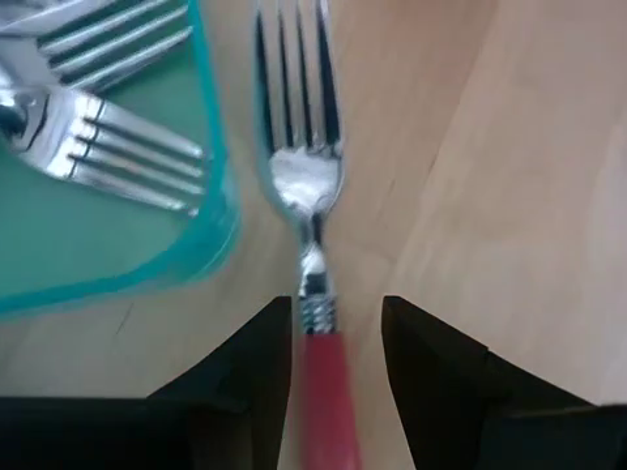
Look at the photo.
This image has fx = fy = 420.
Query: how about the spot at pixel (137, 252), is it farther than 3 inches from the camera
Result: yes
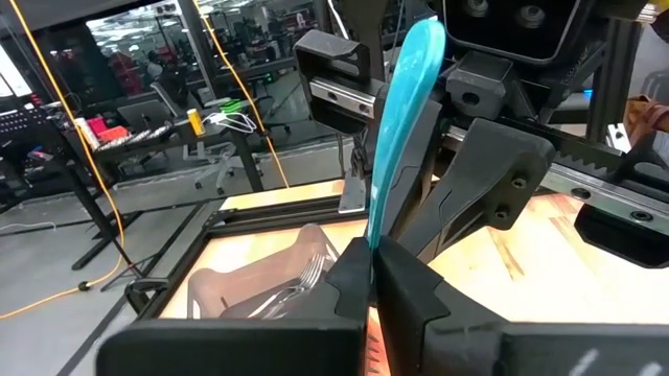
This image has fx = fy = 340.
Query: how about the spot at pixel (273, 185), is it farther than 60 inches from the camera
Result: yes
